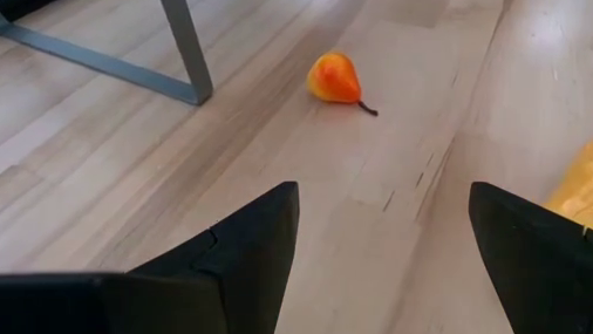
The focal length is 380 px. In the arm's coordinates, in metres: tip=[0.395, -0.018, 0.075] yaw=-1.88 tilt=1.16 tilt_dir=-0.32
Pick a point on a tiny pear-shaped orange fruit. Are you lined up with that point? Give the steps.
Tiny pear-shaped orange fruit: at (334, 79)
Where the gripper would land if lowered straight down: (370, 313)
Gap right in the image ≈ -0.020 m
Gap up in the image ≈ 0.132 m
Image right, in the arm's axes = (cos(yaw), sin(yaw)) = (cos(-1.88), sin(-1.88)) = (-0.304, -0.953)
Image up, in the arm's axes = (-sin(yaw), cos(yaw)) = (0.953, -0.304)
Move = gap right × image right + gap up × image up = -0.020 × (-0.304, -0.953) + 0.132 × (0.953, -0.304) = (0.132, -0.021) m
Goal = tip + move = (0.395, -0.018) + (0.132, -0.021) = (0.527, -0.039) m
Length of the move = √(0.132² + (-0.021)²) = 0.134 m
Lined up (within 0.02 m)? 0.134 ≥ 0.02, so no
